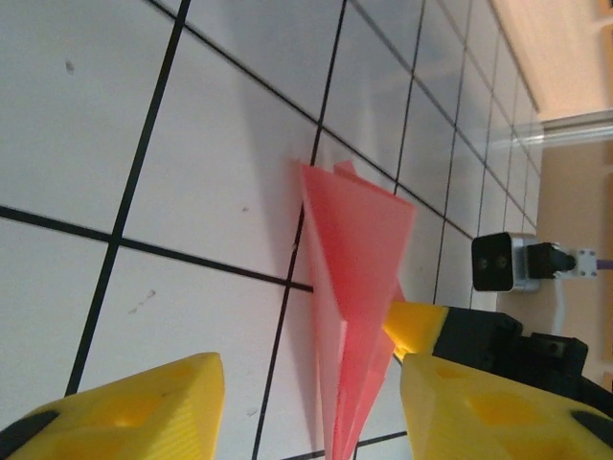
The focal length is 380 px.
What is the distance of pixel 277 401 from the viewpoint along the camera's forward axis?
0.699ft

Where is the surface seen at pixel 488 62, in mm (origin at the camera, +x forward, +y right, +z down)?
(475, 233, -215)

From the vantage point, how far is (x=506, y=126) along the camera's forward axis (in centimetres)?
53.2

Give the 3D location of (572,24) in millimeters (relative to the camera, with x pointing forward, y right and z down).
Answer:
(519, 369, -287)

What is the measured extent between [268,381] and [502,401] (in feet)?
0.513

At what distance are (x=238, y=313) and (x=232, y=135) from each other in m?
0.090

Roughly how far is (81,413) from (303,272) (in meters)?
0.168

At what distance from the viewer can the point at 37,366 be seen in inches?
5.10

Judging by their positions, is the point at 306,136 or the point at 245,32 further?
the point at 306,136

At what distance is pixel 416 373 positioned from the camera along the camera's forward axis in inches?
3.25

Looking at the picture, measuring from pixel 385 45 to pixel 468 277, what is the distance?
0.271 meters

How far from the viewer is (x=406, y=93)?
319 millimetres

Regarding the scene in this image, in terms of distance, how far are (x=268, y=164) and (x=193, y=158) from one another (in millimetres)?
46

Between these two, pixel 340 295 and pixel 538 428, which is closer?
pixel 538 428

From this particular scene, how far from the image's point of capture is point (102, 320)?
0.145 meters

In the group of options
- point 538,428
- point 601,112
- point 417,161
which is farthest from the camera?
point 601,112

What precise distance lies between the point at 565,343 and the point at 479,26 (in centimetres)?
39.3

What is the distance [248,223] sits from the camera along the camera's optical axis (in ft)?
0.645

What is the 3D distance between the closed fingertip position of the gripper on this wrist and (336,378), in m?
0.126

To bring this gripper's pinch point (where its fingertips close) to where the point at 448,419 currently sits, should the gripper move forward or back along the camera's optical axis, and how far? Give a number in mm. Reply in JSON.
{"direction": "back", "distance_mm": 28}

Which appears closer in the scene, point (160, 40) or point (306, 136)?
point (160, 40)

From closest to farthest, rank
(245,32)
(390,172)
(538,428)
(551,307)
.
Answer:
(538,428) → (245,32) → (551,307) → (390,172)

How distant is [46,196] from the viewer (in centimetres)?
13.1

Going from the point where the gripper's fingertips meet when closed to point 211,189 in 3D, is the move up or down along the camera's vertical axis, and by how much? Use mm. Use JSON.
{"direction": "up", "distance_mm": 55}

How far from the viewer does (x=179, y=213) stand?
0.168 meters

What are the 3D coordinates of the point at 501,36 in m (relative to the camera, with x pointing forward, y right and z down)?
(0.512, 0.269, -0.267)

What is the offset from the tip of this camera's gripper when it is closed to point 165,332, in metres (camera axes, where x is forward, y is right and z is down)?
(0.070, -0.062, 0.009)
